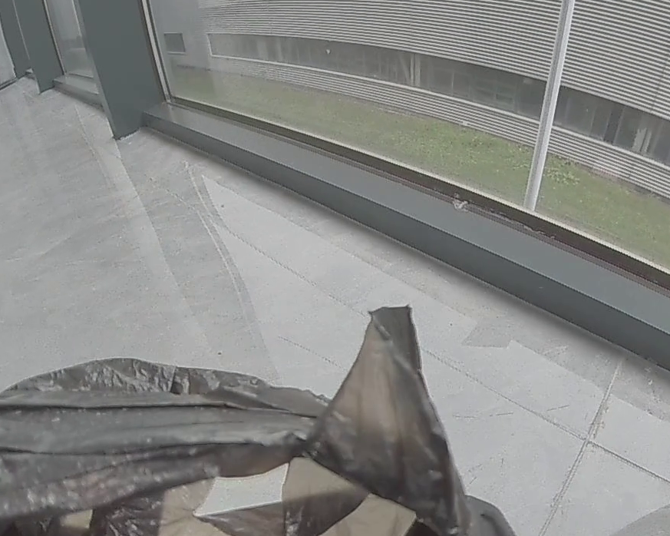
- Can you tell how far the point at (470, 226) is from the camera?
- 43.0 cm
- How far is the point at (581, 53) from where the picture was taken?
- 30.0 cm
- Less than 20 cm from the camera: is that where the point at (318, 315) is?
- Nope
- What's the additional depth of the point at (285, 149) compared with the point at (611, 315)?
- 32.4 cm
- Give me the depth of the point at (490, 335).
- 36.7 cm
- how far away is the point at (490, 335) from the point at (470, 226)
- 13.2 cm
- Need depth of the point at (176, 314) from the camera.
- 46.6 cm
